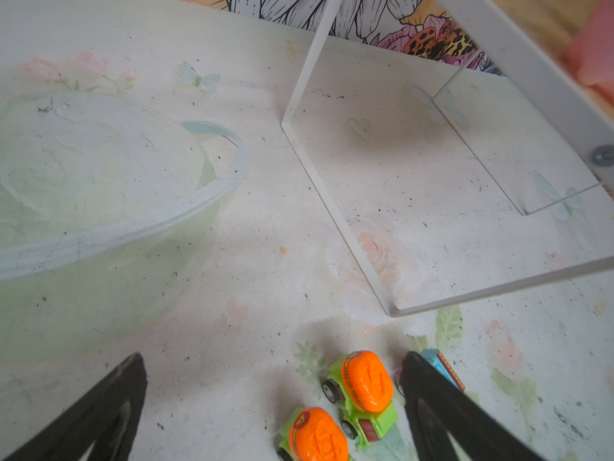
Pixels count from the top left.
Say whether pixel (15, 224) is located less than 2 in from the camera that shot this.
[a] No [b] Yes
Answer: a
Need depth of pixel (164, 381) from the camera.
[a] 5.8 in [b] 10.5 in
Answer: a
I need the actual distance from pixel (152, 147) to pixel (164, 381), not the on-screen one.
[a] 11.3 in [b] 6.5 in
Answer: b
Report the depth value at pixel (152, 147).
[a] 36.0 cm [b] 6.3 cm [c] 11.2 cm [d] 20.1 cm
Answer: d
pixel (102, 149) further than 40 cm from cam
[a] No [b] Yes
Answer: a
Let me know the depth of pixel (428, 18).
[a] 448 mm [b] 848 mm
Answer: a
